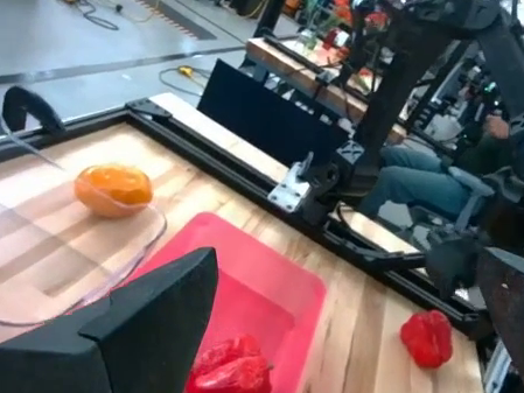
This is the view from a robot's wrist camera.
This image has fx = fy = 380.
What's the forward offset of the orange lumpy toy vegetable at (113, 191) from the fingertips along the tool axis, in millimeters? 333 mm
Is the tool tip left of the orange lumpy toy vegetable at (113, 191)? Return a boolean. false
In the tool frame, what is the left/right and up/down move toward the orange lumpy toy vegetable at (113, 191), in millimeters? left 257 mm / down 89 mm
